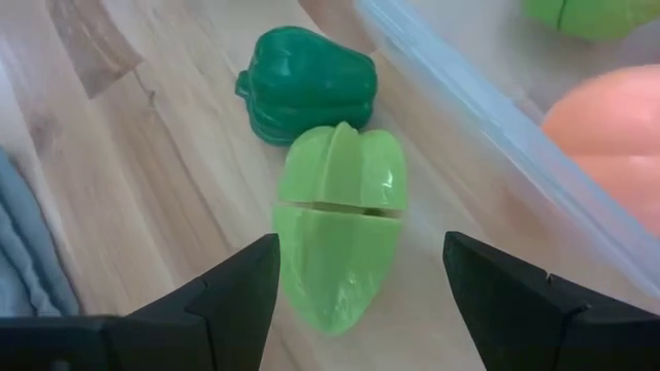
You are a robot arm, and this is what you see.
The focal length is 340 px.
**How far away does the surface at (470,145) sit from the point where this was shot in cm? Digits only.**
15

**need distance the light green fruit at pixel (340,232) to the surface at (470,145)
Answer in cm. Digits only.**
7

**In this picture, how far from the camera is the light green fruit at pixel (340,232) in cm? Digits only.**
11

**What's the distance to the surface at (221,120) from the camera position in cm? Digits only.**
18

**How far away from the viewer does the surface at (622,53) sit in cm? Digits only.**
14

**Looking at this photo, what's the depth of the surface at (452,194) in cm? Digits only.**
14

